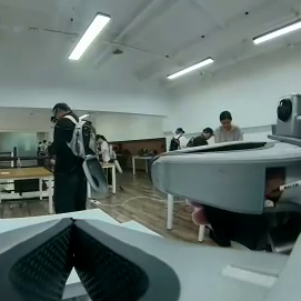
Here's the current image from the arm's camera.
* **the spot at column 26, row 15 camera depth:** 6.1 feet
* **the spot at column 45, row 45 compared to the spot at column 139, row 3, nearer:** the spot at column 139, row 3
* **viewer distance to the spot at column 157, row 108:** 18.6 feet
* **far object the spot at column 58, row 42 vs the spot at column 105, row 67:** the spot at column 105, row 67
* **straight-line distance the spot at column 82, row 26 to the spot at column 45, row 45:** 3.5 feet
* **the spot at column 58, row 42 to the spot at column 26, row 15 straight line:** 3.3 feet
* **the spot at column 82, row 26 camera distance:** 8.5 feet
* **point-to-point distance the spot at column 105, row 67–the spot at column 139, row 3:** 7.4 feet
